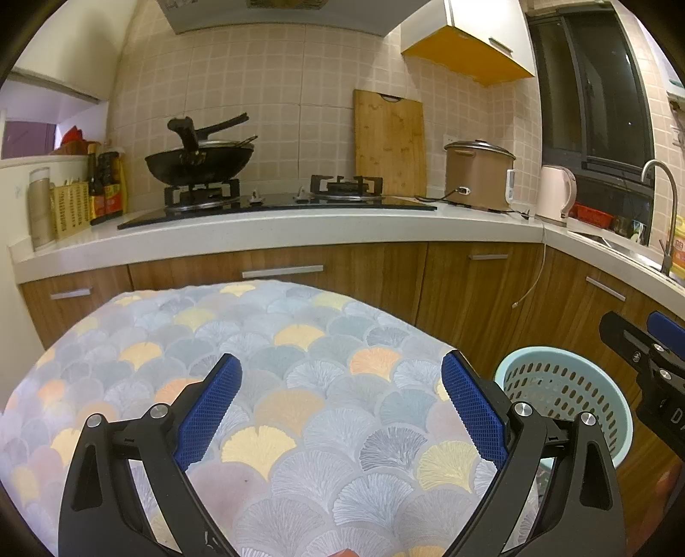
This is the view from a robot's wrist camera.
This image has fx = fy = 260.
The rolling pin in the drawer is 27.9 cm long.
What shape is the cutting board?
Rectangular
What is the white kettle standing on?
The kitchen counter
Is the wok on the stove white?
No, it's black.
closest to cam between the point at (x=412, y=265) and the point at (x=333, y=232)?
point at (x=333, y=232)
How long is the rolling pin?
27.9 cm
distance from camera to the fan-patterned cloth located at (x=300, y=385) in m?
0.230
